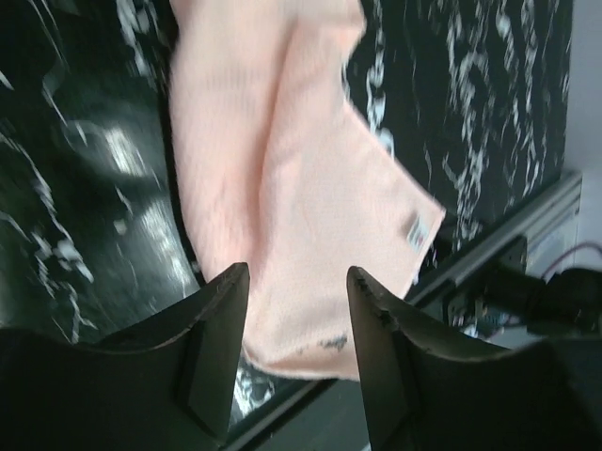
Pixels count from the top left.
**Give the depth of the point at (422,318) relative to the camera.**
9.4 cm

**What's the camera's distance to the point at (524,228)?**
55.1 cm

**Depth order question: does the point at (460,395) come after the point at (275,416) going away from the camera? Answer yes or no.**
No

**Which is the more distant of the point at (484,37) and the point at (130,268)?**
The point at (484,37)

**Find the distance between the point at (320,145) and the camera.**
28.9 cm

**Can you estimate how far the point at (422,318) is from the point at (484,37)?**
41.4 cm

